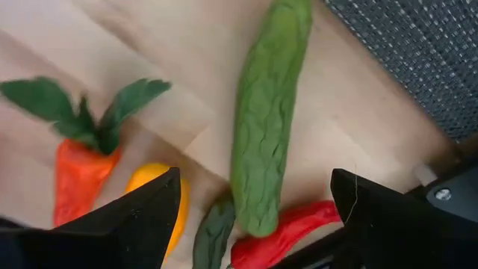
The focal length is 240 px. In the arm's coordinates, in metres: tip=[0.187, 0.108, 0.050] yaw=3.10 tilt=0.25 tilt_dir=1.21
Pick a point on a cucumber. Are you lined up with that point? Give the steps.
Cucumber: at (266, 119)
Where the gripper would land: (261, 136)
Gap right in the image ≈ 0.003 m
Gap up in the image ≈ 0.010 m
Image right, in the arm's axes = (cos(yaw), sin(yaw)) = (cos(3.10), sin(3.10)) = (-0.999, 0.042)
Image up, in the arm's axes = (-sin(yaw), cos(yaw)) = (-0.042, -0.999)
Move = gap right × image right + gap up × image up = 0.003 × (-0.999, 0.042) + 0.010 × (-0.042, -0.999) = (-0.003, -0.010) m
Goal = tip + move = (0.187, 0.108) + (-0.003, -0.010) = (0.184, 0.098) m
Distance to move = √((-0.003)² + (-0.010)²) = 0.010 m
Lined up (within 0.02 m)? 0.010 < 0.02, so yes
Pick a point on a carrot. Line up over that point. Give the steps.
Carrot: at (78, 175)
Where the gripper would land: (261, 136)
Gap right in the image ≈ -0.116 m
Gap up in the image ≈ -0.033 m
Image right, in the arm's axes = (cos(yaw), sin(yaw)) = (cos(3.10), sin(3.10)) = (-0.999, 0.042)
Image up, in the arm's axes = (-sin(yaw), cos(yaw)) = (-0.042, -0.999)
Move = gap right × image right + gap up × image up = -0.116 × (-0.999, 0.042) + (-0.033) × (-0.042, -0.999) = (0.117, 0.028) m
Goal = tip + move = (0.187, 0.108) + (0.117, 0.028) = (0.304, 0.136) m
Distance to move = √(0.117² + 0.028²) = 0.120 m
Lined up already (within 0.02 m)? 0.120 ≥ 0.02, so no
